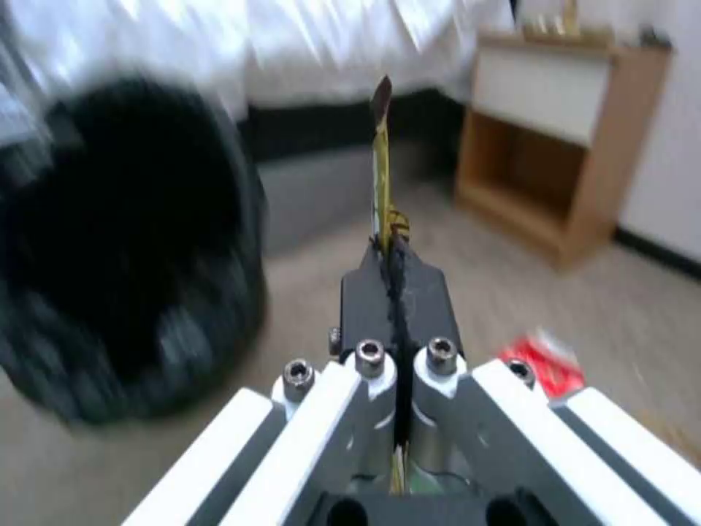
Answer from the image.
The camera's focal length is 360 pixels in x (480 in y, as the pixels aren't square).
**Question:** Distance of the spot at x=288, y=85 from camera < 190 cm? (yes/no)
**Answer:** yes

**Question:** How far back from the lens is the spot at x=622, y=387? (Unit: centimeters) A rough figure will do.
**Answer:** 71 cm

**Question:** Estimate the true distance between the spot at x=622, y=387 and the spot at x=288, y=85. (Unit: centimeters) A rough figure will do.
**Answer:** 85 cm

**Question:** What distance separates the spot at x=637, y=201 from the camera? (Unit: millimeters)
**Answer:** 1090 mm

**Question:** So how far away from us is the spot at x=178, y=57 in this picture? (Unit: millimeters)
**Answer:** 653 mm

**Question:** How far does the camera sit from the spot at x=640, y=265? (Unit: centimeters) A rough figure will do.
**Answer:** 106 cm

